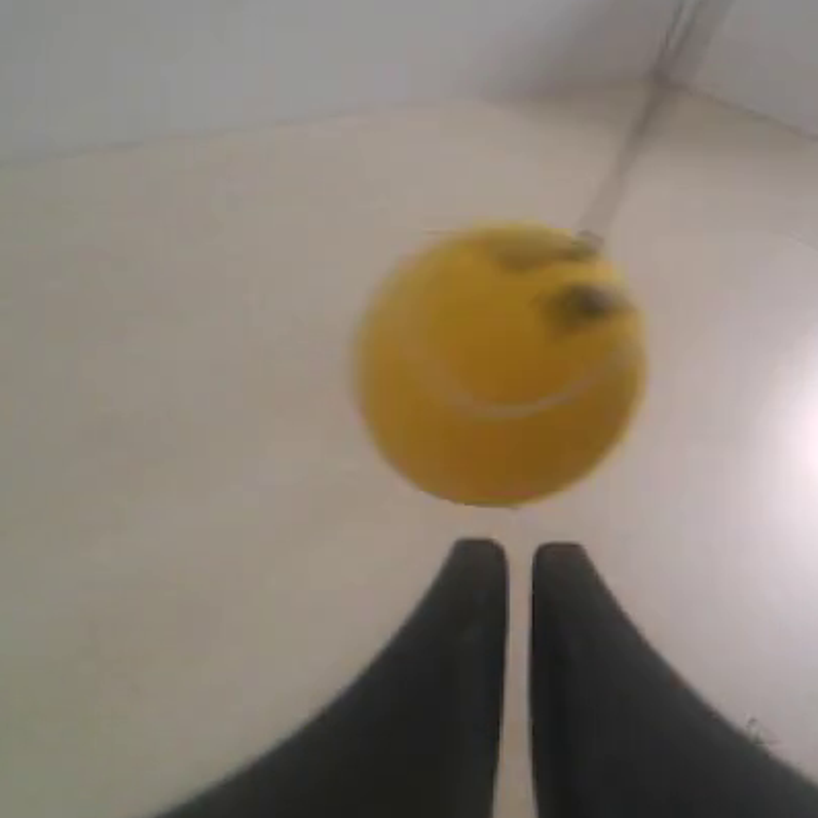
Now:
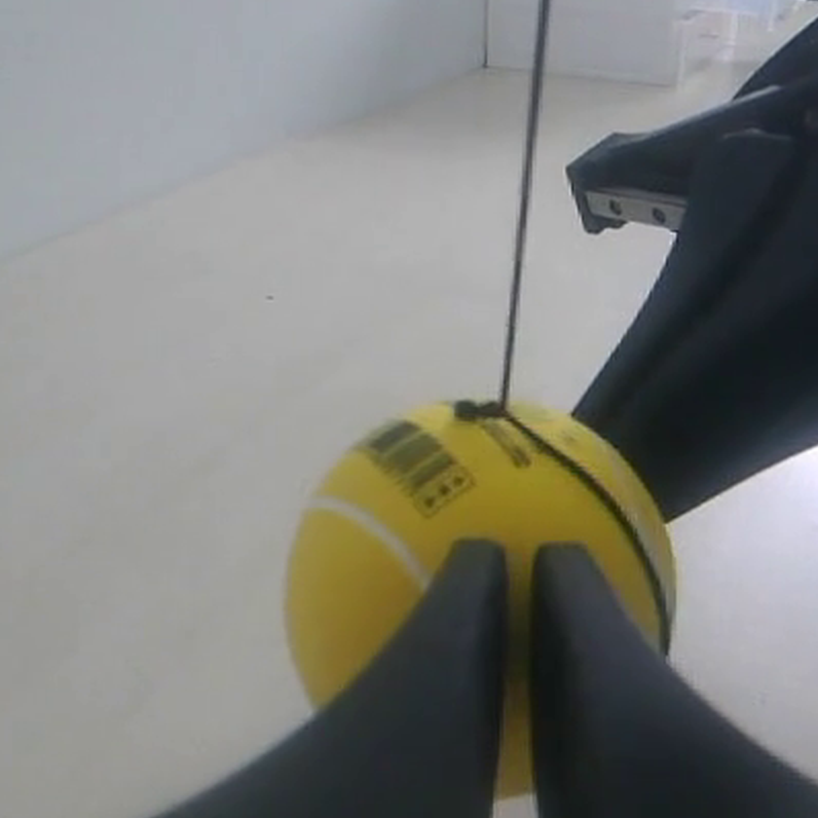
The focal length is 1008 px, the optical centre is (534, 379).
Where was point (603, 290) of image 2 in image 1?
[737, 313]
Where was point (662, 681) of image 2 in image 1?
on the gripper
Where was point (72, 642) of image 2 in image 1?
[241, 478]
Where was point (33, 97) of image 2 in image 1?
[275, 2]
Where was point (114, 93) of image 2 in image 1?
[340, 16]
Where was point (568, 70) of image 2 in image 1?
[736, 102]
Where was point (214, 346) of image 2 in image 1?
[383, 265]
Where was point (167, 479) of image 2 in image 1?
[332, 368]
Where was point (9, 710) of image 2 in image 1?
[185, 516]
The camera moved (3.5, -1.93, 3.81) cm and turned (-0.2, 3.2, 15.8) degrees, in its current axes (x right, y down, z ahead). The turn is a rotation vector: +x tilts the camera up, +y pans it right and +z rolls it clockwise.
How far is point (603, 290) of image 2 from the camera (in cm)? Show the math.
Same point in image 1: (737, 313)
Lens distortion: small
With the camera's turn undone = (737, 313) rotated by (0.2, -3.2, -15.8) degrees = (654, 265)
Parallax in x = 654 - 603 = 51 px
Pixels from centre = 654 - 534 = 120 px
Depth = (focal length × move right - pixels from centre × move ahead) / parallax = (1008 × 3.5 - 120 × 3.81) / 51 = (3528 - 457.2) / 51 = 3070.8 / 51 = 60.2 cm
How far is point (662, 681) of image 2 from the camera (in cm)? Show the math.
Same point in image 1: it moves with the camera, so can't triangulate
Estimated depth ≈ 8.5 cm
